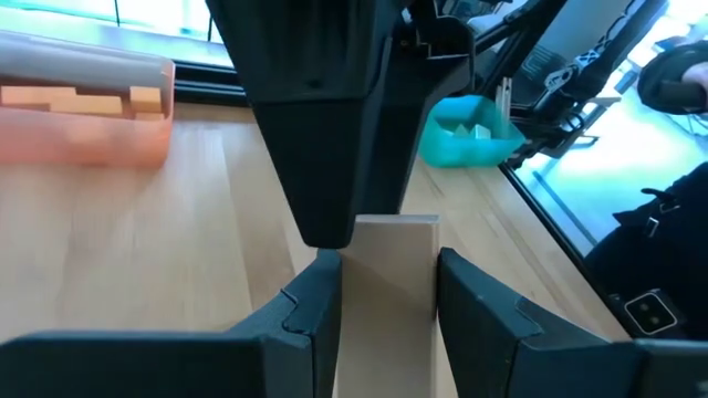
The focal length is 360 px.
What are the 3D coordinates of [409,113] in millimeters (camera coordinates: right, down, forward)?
(21, -35, 141)

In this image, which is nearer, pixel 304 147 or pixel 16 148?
pixel 304 147

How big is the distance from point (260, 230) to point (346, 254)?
0.309 m

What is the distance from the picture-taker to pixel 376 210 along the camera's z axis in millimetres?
136

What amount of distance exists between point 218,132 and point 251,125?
0.171 ft

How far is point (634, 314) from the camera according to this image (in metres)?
0.474

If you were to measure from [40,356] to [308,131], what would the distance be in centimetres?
6.5

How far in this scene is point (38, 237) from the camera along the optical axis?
30.6cm

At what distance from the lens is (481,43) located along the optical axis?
2.045 ft

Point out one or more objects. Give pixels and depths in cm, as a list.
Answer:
- block (389, 290): 10.3 cm

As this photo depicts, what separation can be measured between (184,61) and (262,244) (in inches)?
12.96

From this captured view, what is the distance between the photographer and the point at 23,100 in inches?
14.84

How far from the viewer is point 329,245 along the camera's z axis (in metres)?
0.095

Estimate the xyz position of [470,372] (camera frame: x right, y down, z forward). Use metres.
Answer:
(0.025, 0.037, 0.078)

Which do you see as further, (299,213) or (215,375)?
(299,213)

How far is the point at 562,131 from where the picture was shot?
0.902 metres

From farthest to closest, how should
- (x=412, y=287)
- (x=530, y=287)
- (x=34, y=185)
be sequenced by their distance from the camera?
(x=530, y=287), (x=34, y=185), (x=412, y=287)

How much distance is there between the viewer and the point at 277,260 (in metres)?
0.376
